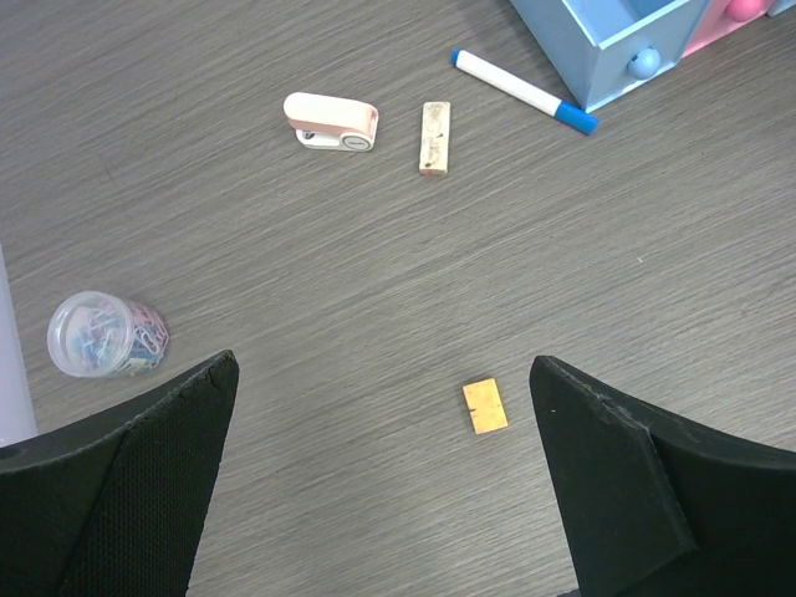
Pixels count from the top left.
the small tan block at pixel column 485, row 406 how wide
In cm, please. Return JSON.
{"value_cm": 2.2}

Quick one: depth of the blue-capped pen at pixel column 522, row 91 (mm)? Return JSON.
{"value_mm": 357}

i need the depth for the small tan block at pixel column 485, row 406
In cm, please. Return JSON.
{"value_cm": 31.8}

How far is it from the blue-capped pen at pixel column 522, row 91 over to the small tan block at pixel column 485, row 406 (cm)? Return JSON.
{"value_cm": 22.9}

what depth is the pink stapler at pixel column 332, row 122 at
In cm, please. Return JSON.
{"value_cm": 34.7}

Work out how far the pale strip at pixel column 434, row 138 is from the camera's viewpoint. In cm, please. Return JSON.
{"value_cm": 35.7}

